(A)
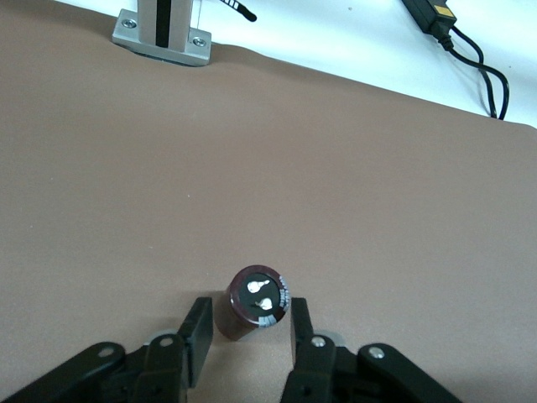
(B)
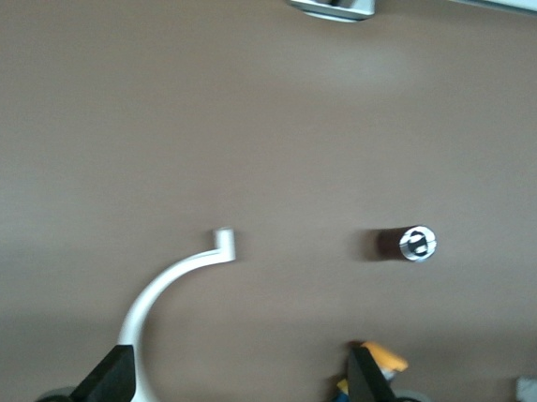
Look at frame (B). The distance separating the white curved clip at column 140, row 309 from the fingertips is 5.5 inches.
